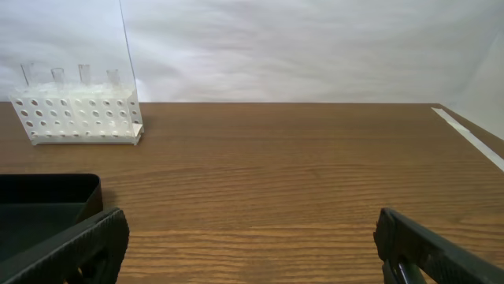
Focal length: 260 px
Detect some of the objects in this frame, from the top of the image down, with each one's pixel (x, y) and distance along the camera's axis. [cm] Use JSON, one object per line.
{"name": "clear test tube", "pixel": [27, 68], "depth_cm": 54.8}
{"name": "clear test tube", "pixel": [84, 70], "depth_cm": 55.5}
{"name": "clear test tube", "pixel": [113, 77], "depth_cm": 56.5}
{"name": "white test tube rack", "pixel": [57, 112], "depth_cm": 41.2}
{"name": "black plastic tray", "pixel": [35, 208], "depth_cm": 31.6}

